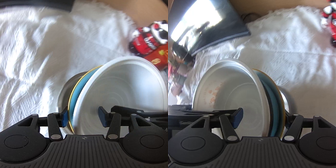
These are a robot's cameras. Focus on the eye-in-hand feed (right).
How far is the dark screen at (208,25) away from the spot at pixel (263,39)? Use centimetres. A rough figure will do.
Around 28 cm.
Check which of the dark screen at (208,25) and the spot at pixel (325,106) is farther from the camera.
Looks like the dark screen at (208,25).
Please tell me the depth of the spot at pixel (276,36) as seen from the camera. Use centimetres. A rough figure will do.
33 cm, roughly.
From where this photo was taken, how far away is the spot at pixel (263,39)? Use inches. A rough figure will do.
Looks like 14 in.
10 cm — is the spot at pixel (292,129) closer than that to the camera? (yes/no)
yes
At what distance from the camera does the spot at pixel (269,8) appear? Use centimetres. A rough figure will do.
Approximately 31 cm.
